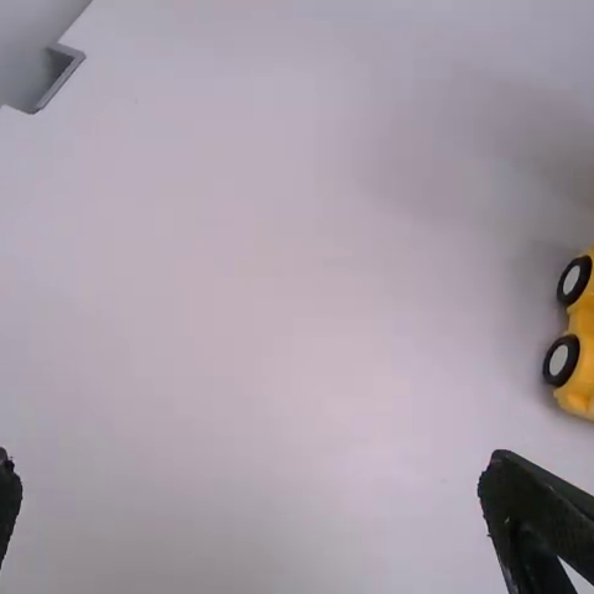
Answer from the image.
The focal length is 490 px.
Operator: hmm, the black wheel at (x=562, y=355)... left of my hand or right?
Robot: Right, judging by the image.
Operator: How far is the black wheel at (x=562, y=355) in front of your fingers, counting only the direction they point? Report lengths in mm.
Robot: The black wheel at (x=562, y=355) is 138 millimeters ahead.
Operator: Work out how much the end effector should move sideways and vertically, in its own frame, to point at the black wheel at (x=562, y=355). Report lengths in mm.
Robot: You'd move 162 millimeters to the right and 60 millimeters down.
